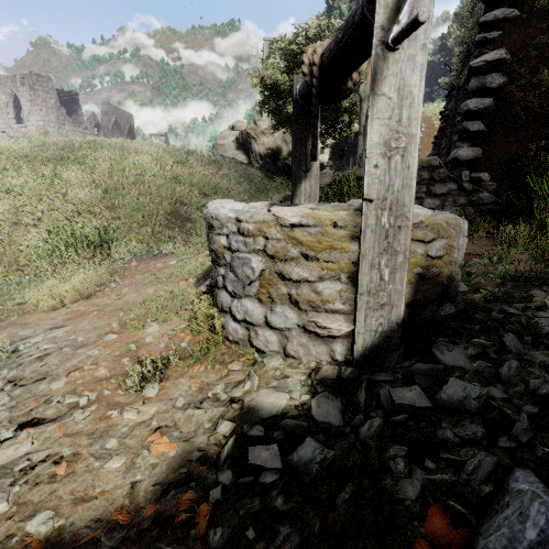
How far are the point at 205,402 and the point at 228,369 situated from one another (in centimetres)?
30

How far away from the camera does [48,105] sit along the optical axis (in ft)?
111

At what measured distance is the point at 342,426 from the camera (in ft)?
5.30

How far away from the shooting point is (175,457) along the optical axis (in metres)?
1.62

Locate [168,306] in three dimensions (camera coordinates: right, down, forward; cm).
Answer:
(-97, 30, 330)

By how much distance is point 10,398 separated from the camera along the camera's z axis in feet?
7.77

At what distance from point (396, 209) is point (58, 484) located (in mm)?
2090

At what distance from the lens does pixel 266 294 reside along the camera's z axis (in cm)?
217

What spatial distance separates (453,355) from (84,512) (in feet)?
6.28

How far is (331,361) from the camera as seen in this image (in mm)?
2114

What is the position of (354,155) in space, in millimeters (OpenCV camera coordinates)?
(5139, -7509, 22343)

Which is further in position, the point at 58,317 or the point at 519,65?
the point at 519,65

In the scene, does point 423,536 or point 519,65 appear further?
point 519,65

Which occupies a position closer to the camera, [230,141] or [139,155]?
[139,155]

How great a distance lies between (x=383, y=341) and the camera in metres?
2.01

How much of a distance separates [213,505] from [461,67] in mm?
9166

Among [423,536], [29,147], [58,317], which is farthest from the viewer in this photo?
[29,147]

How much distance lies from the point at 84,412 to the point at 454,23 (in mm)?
40984

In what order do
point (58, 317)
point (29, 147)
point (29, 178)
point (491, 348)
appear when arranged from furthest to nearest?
point (29, 147) > point (29, 178) > point (58, 317) > point (491, 348)

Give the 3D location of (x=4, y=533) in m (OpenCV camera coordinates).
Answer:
(-1.07, 1.03, 1.42)

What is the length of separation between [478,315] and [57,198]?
28.8 ft

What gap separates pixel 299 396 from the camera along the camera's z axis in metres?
1.84

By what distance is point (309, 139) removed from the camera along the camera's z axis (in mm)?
3722
